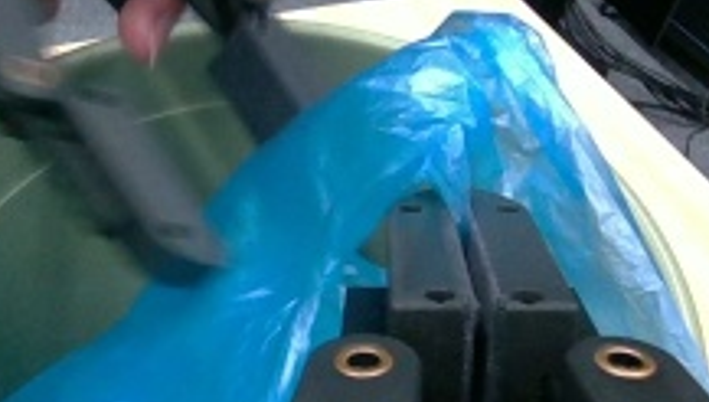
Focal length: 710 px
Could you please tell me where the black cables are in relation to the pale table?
The black cables are next to the pale table, beyond its edge at the upper right.
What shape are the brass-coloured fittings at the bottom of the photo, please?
Round rings with a hole in the middle.
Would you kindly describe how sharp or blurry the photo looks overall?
Somewhat blurry and low resolution.
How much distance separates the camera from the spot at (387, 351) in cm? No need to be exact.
7 centimetres
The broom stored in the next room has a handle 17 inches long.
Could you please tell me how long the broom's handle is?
17 inches.
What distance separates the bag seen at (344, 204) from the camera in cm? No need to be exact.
13 centimetres
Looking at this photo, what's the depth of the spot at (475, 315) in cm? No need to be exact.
8 centimetres
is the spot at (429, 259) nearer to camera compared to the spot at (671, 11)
yes
